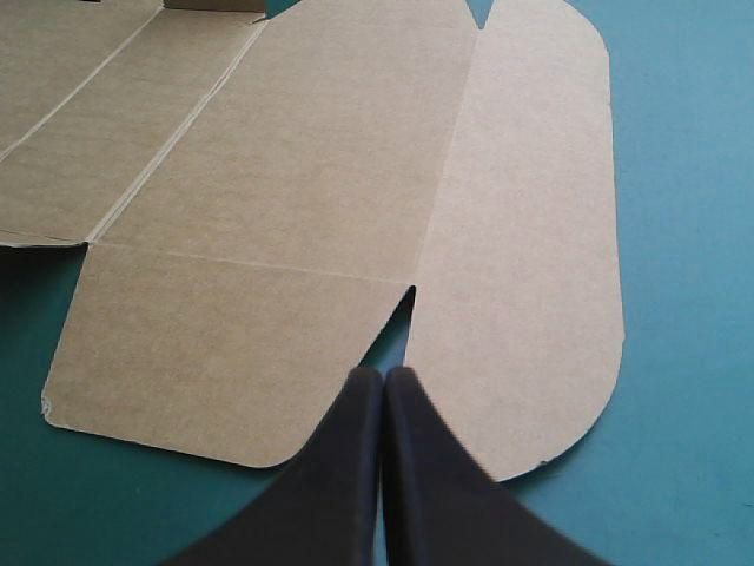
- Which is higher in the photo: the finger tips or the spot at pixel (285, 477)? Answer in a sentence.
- In the photo, the finger tips appear higher than the spot at pixel (285, 477).
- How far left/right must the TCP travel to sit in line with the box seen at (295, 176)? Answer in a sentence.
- Centering the tool tip on the box seen at (295, 176) calls for a sideways translation of 0.052 m left.
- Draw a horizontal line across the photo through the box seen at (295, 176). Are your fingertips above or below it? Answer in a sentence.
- The fingertips appear below the box seen at (295, 176) in the photo.
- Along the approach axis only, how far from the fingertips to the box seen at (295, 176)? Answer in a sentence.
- In the pointing direction, the distance still to close between the jaws and the box seen at (295, 176) is 0.249 m.
